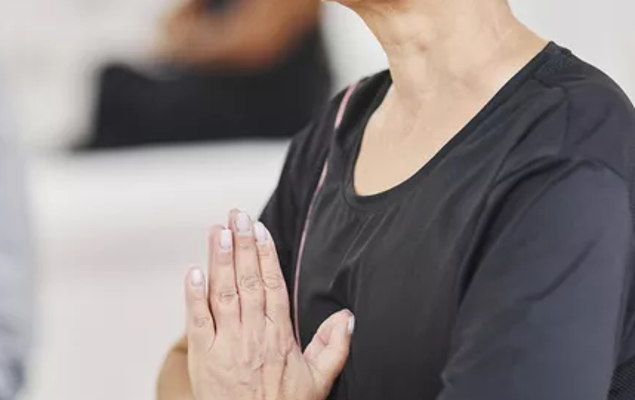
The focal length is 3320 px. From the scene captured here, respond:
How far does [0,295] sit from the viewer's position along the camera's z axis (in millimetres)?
5400

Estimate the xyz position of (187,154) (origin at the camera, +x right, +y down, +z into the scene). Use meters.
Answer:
(-0.57, -0.20, 14.59)

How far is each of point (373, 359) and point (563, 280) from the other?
358 millimetres

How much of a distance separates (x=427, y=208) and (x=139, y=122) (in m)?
12.4

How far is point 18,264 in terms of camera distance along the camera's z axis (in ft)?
17.9

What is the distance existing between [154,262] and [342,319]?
7.42m

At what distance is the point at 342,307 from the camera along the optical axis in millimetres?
2804

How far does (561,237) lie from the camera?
2.36 metres

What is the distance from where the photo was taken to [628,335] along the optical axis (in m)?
2.49

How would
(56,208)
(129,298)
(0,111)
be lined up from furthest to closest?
(56,208), (129,298), (0,111)

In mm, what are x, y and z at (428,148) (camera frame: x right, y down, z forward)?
(92, -42, 2745)

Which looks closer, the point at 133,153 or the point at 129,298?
the point at 129,298

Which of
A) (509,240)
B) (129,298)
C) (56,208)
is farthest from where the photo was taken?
(56,208)

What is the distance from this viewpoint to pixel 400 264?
8.61 feet

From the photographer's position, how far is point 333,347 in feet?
8.83

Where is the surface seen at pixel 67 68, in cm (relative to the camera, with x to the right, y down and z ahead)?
(-122, -64, 1612)

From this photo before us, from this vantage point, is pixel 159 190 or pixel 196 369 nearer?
pixel 196 369

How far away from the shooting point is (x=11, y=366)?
18.0 feet

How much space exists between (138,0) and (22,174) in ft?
36.4

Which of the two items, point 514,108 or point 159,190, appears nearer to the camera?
point 514,108

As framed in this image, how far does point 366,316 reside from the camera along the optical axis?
269 centimetres

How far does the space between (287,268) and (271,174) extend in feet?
31.9

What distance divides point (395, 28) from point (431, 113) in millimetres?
77
